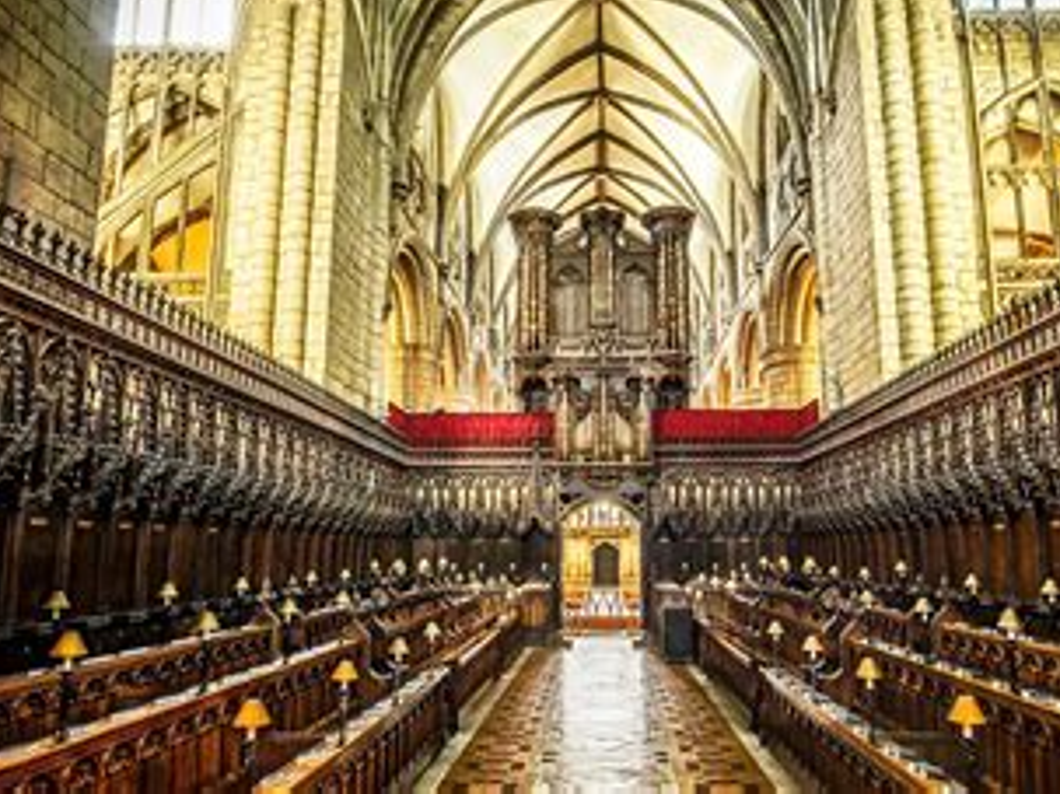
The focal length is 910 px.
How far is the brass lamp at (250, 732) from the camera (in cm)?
404.3
